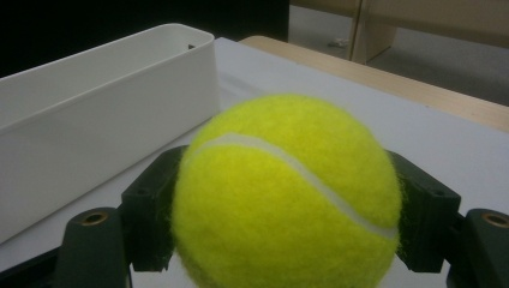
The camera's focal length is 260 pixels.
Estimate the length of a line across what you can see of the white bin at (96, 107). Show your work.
True span ≈ 12.8 cm
Edges: (59, 60), (123, 168)
Span in the image = sqrt((123 - 59)^2 + (168 - 60)^2) = 126 px
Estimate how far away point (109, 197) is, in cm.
24.6
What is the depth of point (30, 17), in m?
0.773
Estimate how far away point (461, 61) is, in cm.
178.5
